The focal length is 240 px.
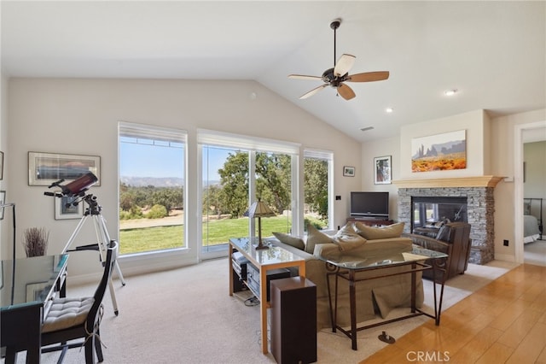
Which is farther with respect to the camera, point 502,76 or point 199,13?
point 502,76

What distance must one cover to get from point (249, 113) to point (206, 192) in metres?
1.78

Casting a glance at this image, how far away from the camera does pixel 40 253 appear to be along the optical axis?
281 centimetres

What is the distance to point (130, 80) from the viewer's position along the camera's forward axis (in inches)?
146

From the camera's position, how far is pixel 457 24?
2902mm

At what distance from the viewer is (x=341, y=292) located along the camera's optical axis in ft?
7.35

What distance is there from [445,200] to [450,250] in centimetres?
197

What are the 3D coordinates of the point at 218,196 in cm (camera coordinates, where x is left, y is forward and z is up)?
(103, 462, -27)

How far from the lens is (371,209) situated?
595cm

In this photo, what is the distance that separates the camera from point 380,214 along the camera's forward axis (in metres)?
5.81

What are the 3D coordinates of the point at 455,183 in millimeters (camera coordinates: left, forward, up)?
(-3418, 4555, -24)

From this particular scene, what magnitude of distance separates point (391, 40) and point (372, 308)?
335cm

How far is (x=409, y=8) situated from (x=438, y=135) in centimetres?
285

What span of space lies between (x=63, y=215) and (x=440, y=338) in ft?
14.6

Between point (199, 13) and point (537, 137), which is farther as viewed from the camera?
point (537, 137)

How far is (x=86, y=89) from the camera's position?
3400mm

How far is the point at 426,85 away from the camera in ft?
13.2

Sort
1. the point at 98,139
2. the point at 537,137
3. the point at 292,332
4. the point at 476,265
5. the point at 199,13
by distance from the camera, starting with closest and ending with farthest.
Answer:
the point at 292,332 → the point at 199,13 → the point at 98,139 → the point at 476,265 → the point at 537,137

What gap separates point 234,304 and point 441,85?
4482 millimetres

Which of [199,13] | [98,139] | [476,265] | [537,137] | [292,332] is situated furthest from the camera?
[537,137]

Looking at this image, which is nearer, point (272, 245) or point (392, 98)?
point (272, 245)

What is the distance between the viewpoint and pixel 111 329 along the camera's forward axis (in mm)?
2240

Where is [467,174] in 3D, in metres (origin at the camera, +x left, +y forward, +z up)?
(-3.57, 4.46, 0.13)
